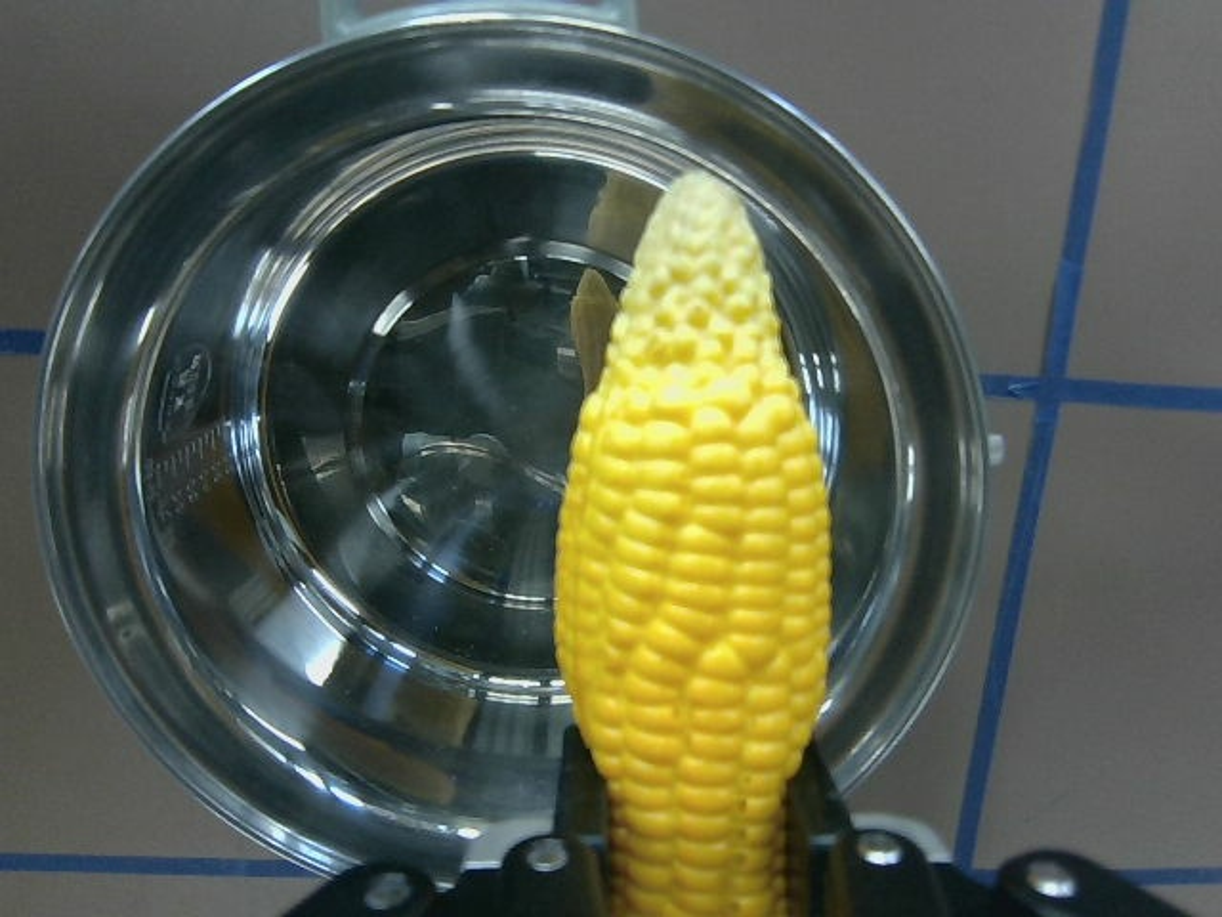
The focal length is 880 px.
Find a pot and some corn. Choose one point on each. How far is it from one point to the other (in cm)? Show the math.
Pot: at (312, 396), depth ≈ 30.5 cm
Corn: at (694, 545), depth ≈ 12.1 cm
Offset in the image plane ≈ 12.1 cm
Depth offset = 30.5 - 12.1 = 18.4 cm
Distance = √(offset in the image plane² + depth offset²) = √(12.1² + 18.4²) = 22.0 cm
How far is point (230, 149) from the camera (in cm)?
20.0
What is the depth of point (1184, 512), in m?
0.376
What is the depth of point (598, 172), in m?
0.271
